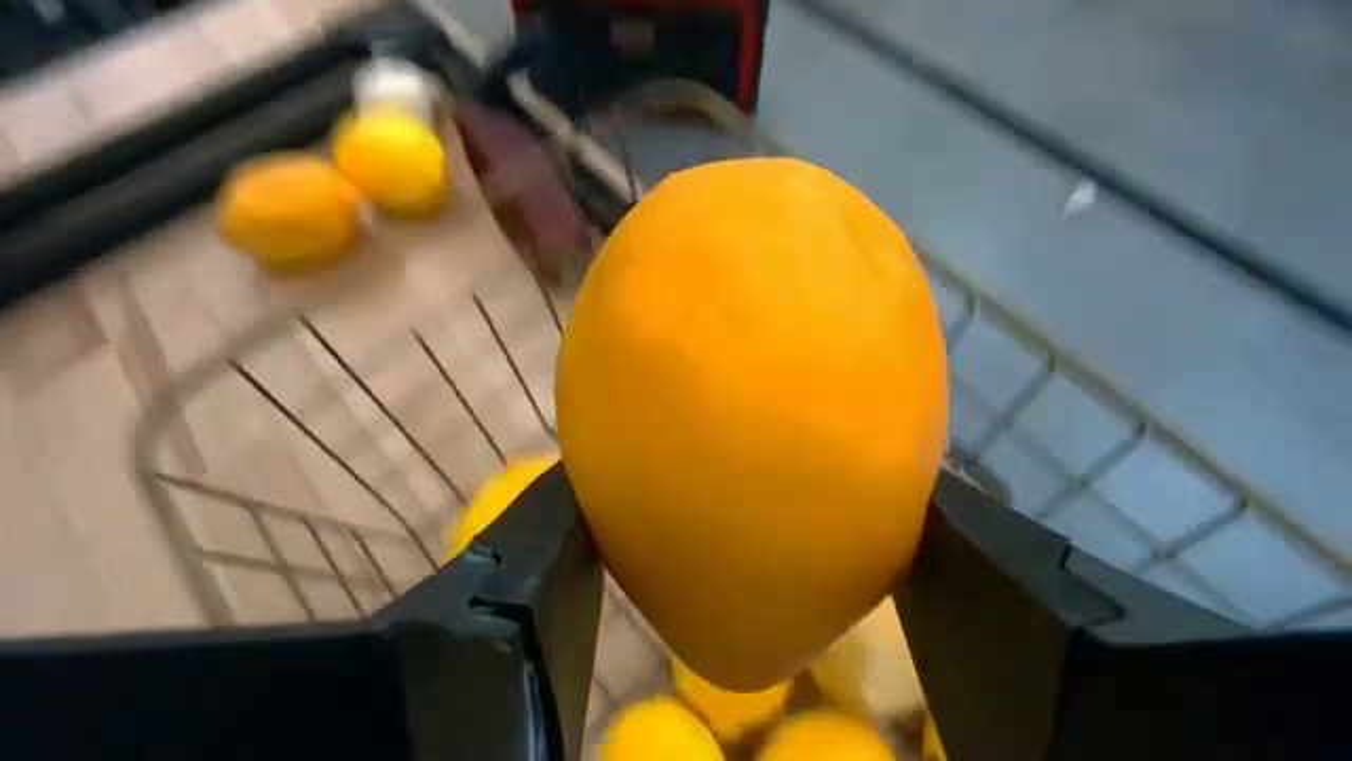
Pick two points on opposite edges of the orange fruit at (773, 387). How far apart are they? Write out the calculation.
Physical span ≈ 5.5 cm
Endpoints: (598, 544), (917, 260)
Span in pixels = √((917 - 598)² + (544 - 260)²) = 427 px
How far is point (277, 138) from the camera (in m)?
0.42
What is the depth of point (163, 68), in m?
0.48
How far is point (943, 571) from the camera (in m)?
0.08
